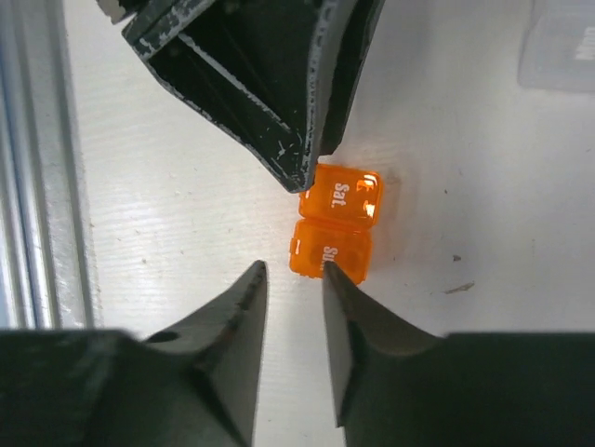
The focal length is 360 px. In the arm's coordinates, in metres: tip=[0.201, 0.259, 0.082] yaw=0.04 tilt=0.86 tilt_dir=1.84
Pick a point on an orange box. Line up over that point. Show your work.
Orange box: at (317, 242)
Going straight down, the gripper lands at: (313, 257)
Error right in the picture ~ 0.001 m
Error up in the picture ~ 0.007 m
Picture right, in the arm's axes = (cos(yaw), sin(yaw)) = (cos(0.04), sin(0.04)) = (0.999, 0.040)
Picture up, in the arm's axes = (-sin(yaw), cos(yaw)) = (-0.040, 0.999)
Move = error right * picture right + error up * picture up = 0.001 * (0.999, 0.040) + 0.007 * (-0.040, 0.999) = (0.001, 0.007) m
Goal = tip + move = (0.201, 0.259) + (0.001, 0.007) = (0.202, 0.266) m
Length of the move = sqrt(0.001**2 + 0.007**2) = 0.007 m
Lined up before the move (within 0.02 m)? 0.007 < 0.02, so yes
